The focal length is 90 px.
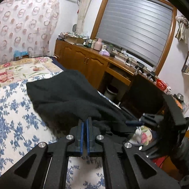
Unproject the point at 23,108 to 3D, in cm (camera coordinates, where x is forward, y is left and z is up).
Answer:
(19.9, 20.1, -3.8)

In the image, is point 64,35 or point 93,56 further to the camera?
point 64,35

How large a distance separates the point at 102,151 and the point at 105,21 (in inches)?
80.31

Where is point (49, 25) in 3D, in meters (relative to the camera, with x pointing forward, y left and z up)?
(1.340, 0.897, 1.497)

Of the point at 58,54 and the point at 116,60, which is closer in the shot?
the point at 116,60

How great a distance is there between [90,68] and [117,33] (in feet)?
2.901

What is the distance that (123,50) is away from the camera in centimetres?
145.6

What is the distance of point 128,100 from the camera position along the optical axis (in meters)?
0.989

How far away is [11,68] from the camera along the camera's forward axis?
73.6 centimetres

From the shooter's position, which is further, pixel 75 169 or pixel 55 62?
pixel 55 62

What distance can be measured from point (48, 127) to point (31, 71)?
924 millimetres

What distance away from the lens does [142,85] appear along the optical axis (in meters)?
0.753

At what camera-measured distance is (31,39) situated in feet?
4.087

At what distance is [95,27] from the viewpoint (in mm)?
1502

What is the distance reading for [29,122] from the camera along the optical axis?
178 mm

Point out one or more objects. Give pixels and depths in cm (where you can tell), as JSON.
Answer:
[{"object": "blue-flowered quilt", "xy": [0, 123]}, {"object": "black garment", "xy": [70, 95]}, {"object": "bin", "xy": [110, 90], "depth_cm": 156.9}, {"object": "wooden cabinet", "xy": [88, 60], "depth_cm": 139.2}]

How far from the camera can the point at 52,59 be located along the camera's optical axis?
1.285 meters

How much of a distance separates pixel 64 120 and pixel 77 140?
0.118 meters
